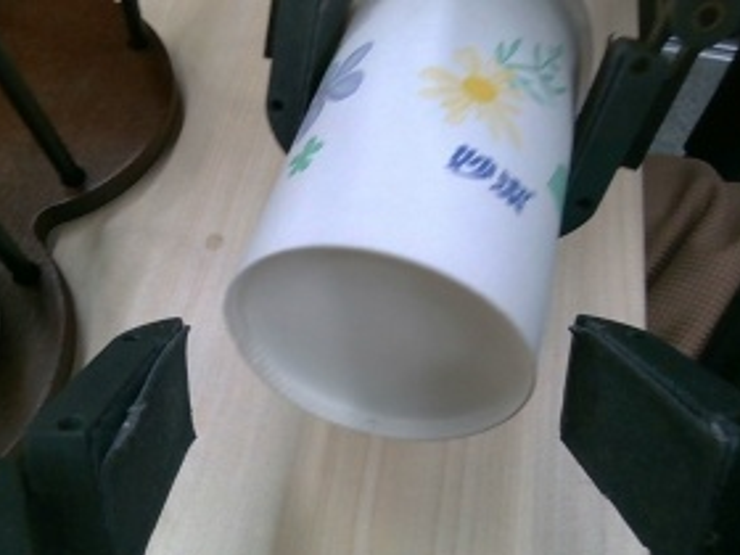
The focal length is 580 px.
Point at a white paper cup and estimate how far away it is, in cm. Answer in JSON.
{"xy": [387, 297], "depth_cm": 8.5}
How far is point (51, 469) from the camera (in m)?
0.064
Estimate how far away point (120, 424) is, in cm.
7.3
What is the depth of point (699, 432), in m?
0.067
